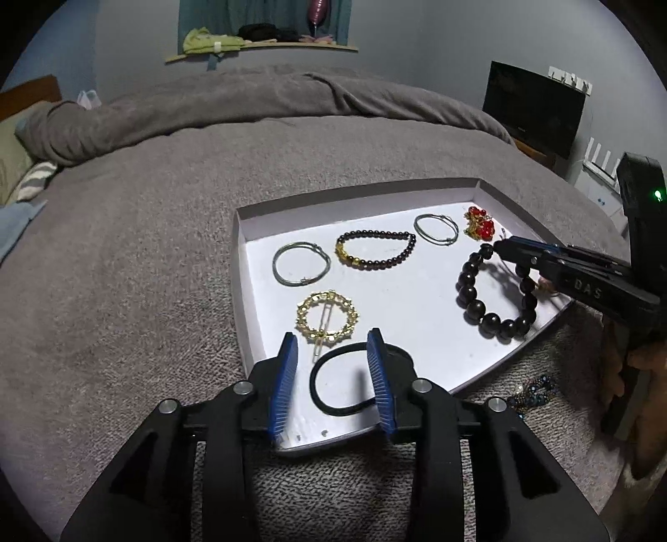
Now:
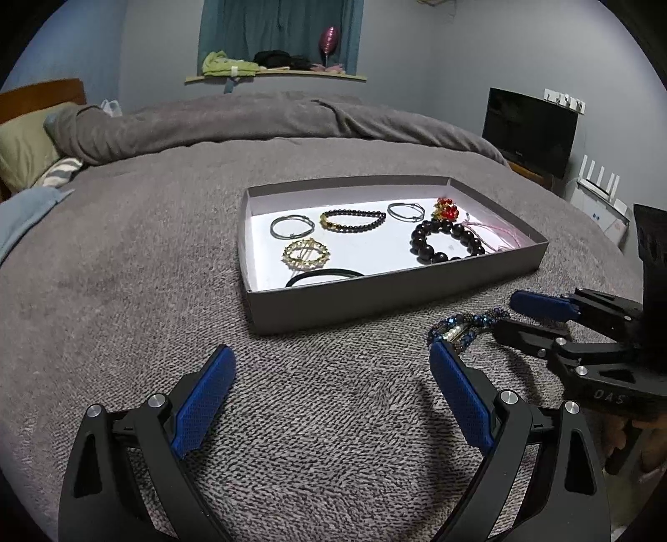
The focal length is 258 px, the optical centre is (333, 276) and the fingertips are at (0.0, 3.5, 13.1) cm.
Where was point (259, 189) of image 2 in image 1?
[253, 209]
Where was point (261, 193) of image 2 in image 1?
[256, 213]
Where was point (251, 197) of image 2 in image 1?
[243, 220]
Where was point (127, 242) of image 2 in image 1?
[99, 291]
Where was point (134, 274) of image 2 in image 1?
[112, 347]
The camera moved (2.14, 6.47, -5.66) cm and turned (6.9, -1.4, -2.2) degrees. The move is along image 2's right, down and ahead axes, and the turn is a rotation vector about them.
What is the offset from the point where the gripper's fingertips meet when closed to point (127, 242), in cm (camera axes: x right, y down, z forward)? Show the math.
Same point in image 1: (99, 291)
Lens distortion: too large to triangulate
Depth: about 22.6 cm
Right of the camera: about -23.8 cm
Down from the camera: about -3.9 cm
From the fingertips = (right, down, depth) - fingertips = (-23.8, -3.9, 22.6) - (0.0, 3.5, 13.1) = (-23.8, -7.4, 9.5) cm
Between the fingers? no
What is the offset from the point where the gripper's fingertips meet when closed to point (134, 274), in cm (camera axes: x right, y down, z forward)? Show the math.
Same point in image 1: (112, 347)
Lens distortion: too large to triangulate
Depth: about 18.6 cm
Right of the camera: about -18.4 cm
Down from the camera: about -0.2 cm
From the fingertips = (right, down, depth) - fingertips = (-18.4, -0.2, 18.6) - (0.0, 3.5, 13.1) = (-18.4, -3.7, 5.5) cm
Between the fingers? no
